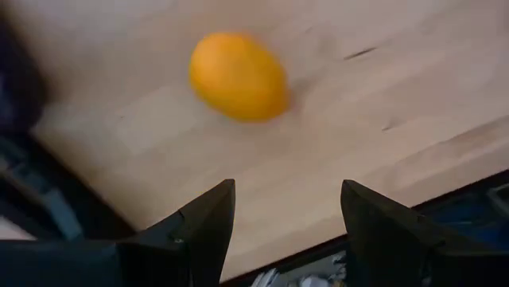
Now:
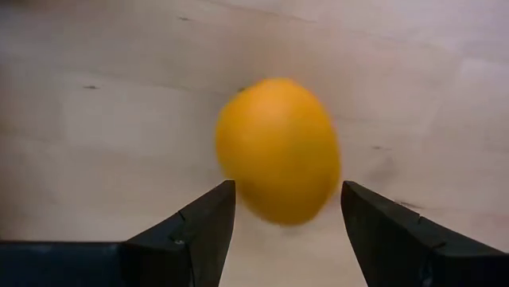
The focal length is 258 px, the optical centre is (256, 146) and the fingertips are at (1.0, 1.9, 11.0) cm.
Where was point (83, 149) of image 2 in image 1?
[145, 153]
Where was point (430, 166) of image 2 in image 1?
[353, 17]
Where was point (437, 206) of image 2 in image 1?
[379, 42]
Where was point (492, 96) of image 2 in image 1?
out of view
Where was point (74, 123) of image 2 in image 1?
[130, 141]
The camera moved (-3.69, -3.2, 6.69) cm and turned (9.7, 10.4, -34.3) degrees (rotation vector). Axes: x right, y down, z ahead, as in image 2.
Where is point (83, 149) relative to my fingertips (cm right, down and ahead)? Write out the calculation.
Same point in image 1: (145, 153)
Lens distortion: small
Without the rotation = (145, 153) rotated by (-9.7, -10.4, 34.3) degrees = (92, 112)
Shift in y = 112 − 149 = -37 px
Pixels from centre = 112 − 146 = -34 px
Depth = (focal length × move down − pixels from centre × move ahead) ÷ shift = (258 × (-3.2) − (-34) × 6.69) ÷ (-37) = (-825.6 − (-227.46)) ÷ (-37) = -598.14 ÷ (-37) = 16.2 cm
Right of the camera = (x − centre x) × depth ÷ focal length = (83 − 256) × 16.2 ÷ 258 = -10.9 cm
Down from the camera = (y − centre y) × depth ÷ focal length = (149 − 146) × 16.2 ÷ 258 = 0.2 cm
From the fingertips = (right, down, depth) − fingertips = (-10.9, 0.2, 16.2) − (1.0, 1.9, 11.0) = (-11.9, -1.7, 5.2) cm
Between the fingers? no
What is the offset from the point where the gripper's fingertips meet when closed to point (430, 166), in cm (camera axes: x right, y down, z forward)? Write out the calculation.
Same point in image 1: (353, 17)
Lens distortion: small
Without the rotation = (353, 17) rotated by (-9.7, -10.4, 34.3) degrees = (339, 126)
Shift in x = 339 − 430 = -91 px
Pixels from centre = 339 − 256 = 83 px
Depth = (focal length × move right − pixels from centre × move ahead) ÷ shift = (258 × (-3.69) − 83 × 6.69) ÷ (-91) = (-952.02 − 555.27) ÷ (-91) = -1507.29 ÷ (-91) = 16.6 cm
Right of the camera = (x − centre x) × depth ÷ focal length = (430 − 256) × 16.6 ÷ 258 = 11.2 cm
Down from the camera = (y − centre y) × depth ÷ focal length = (166 − 146) × 16.6 ÷ 258 = 1.3 cm
From the fingertips = (right, down, depth) − fingertips = (11.2, 1.3, 16.6) − (1.0, 1.9, 11.0) = (10.2, -0.6, 5.6) cm
Between the fingers? no
